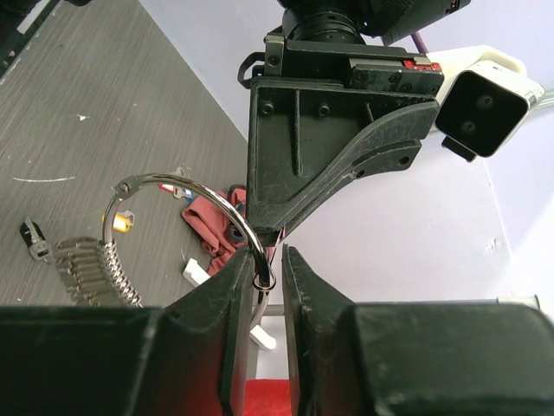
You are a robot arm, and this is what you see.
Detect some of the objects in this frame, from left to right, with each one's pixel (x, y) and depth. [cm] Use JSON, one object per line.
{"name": "black and silver key", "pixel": [40, 250], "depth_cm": 41.8}
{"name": "white plastic bar", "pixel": [193, 271], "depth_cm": 64.0}
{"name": "red cloth", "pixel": [209, 222], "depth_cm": 69.7}
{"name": "red fabric", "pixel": [262, 397], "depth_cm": 44.7}

